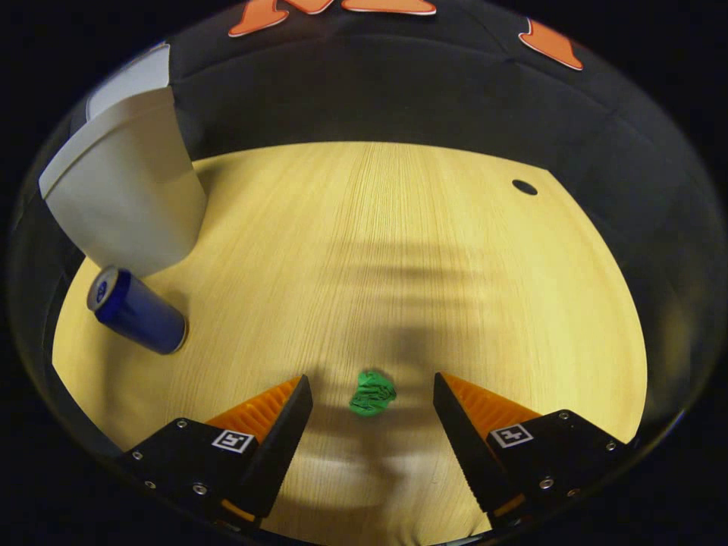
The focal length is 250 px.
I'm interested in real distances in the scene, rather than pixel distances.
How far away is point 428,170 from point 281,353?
0.362m

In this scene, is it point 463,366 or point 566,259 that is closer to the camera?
point 463,366

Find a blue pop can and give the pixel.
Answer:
[139, 310]

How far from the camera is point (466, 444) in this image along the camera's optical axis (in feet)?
0.244

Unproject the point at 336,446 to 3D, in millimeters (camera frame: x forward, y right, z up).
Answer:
(136, -20, -144)

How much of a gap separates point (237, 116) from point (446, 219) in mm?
492

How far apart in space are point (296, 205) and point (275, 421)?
11.24 inches

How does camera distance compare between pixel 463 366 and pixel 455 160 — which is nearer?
pixel 463 366

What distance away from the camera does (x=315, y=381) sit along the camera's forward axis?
16.9cm

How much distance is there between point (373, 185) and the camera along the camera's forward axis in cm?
33.2

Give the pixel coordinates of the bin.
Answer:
(120,189)

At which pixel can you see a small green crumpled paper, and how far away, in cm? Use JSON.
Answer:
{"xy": [371, 393], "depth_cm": 15.4}

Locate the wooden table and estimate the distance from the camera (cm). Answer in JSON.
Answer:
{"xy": [409, 249], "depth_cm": 25.0}

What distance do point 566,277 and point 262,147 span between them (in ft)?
2.037

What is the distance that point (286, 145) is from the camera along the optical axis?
44.2 cm

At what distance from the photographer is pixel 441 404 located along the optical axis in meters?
0.121

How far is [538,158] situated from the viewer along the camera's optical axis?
0.379 m

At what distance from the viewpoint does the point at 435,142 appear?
41.4cm

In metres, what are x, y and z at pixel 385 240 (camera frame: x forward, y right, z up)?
(0.259, 0.023, 0.039)

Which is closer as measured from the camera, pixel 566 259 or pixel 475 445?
pixel 475 445

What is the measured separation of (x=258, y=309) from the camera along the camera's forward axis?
209 millimetres
